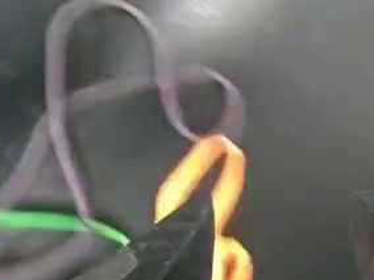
Now find how far the surface at (171,180) is from the surface at (369,124). Give it in centimeters.
They're about 8.1 centimeters apart.

Depth reading at the surface at (369,124)? Give it in centimeters.
16.2 centimeters.

Find out if the surface at (282,129) is farther than 33 centimeters from the camera
True or false?
False

Distance from camera: which is greater, the surface at (5,125) or the surface at (348,95)?
That would be the surface at (348,95).

